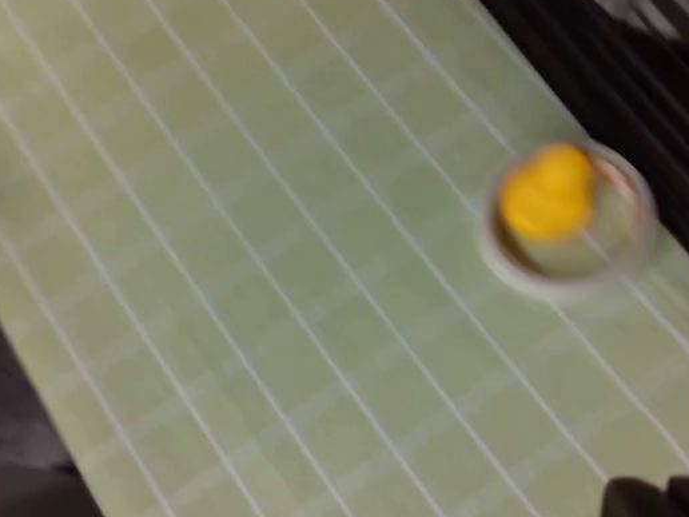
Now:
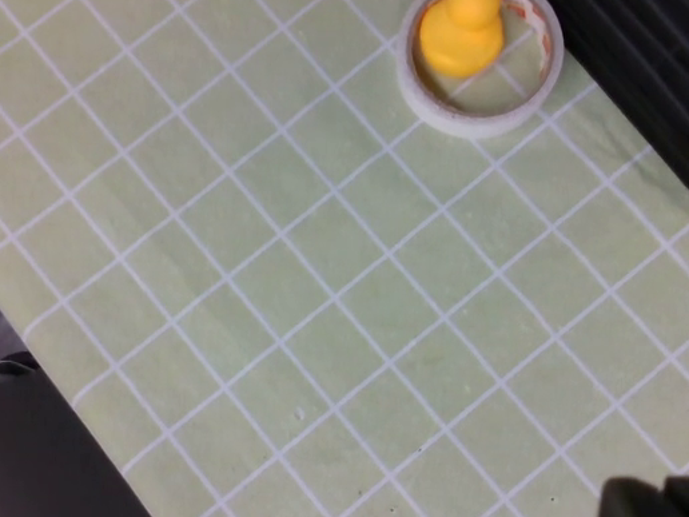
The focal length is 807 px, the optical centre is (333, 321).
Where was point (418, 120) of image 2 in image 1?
[496, 279]
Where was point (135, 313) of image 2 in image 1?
[193, 447]
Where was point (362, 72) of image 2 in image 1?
[443, 227]
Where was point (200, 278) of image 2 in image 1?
[262, 417]
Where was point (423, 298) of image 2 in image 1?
[489, 462]
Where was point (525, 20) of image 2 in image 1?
[613, 189]
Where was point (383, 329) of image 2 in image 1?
[444, 490]
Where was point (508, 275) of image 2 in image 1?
[581, 447]
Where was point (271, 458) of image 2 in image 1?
out of view
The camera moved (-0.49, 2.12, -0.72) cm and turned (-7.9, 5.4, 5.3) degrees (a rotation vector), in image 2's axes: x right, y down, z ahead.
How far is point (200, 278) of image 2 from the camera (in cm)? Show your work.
In image 1: (262, 417)
Lens distortion: small
Without the rotation = (262, 417) rotated by (7.9, -5.4, -5.3) degrees = (189, 316)
Disparity in y = 316 - 278 = 38 px
Pixels from centre = 316 - 321 = -5 px
Depth = (focal length × move down - pixels from centre × move ahead) / disparity = (807 × 2.12 - (-5) × (-0.72)) / 38 = (1710.84 - 3.6) / 38 = 1707.24 / 38 = 44.9 cm
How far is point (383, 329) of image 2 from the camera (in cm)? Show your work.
In image 1: (444, 490)
Lens distortion: small
Without the rotation = (444, 490) rotated by (7.9, -5.4, -5.3) degrees = (376, 368)
Disparity in y = 368 - 329 = 39 px
Pixels from centre = 368 - 321 = 47 px
Depth = (focal length × move down - pixels from centre × move ahead) / disparity = (807 × 2.12 - 47 × (-0.72)) / 39 = (1710.84 - (-33.84)) / 39 = 1744.68 / 39 = 44.7 cm
